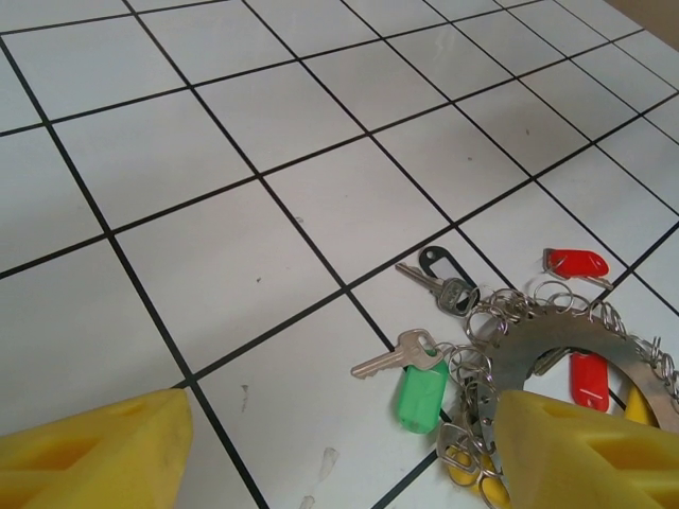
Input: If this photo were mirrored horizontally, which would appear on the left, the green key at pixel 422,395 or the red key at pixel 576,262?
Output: the red key
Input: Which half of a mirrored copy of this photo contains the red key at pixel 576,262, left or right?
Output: left
